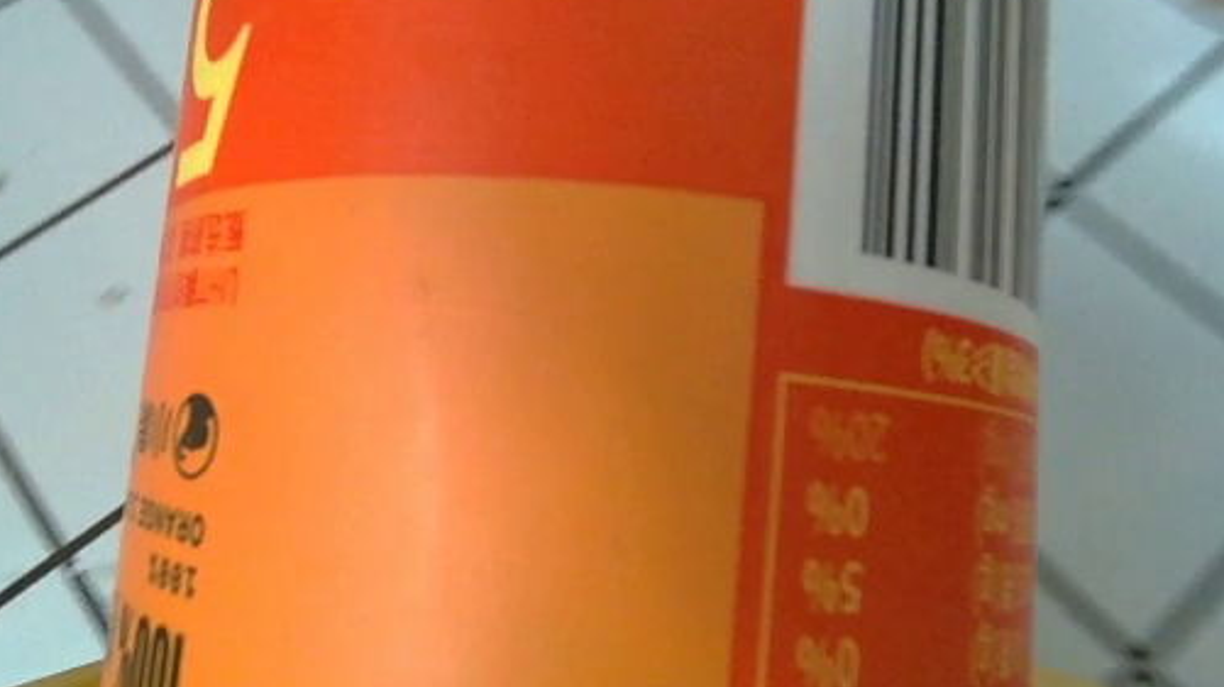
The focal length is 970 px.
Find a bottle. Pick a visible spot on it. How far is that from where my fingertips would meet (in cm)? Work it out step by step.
Where the fingertips would meet: pixel (511, 681), depth ≈ 9.3 cm
Bottle: pixel (580, 529), depth ≈ 5.1 cm
Ahead = object depth − fingertip depth = 5.1 − 9.3 = -4.2 cm
Right of the fingertips ≈ 0.3 cm
Down from the fingertips ≈ -2.4 cm
Distance = √(ahead² + right² + down²) = √((-4.2)² + 0.3² + (-2.4)²) = 4.8 cm
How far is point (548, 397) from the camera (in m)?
0.052
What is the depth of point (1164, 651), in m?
0.241
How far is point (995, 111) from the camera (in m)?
0.064
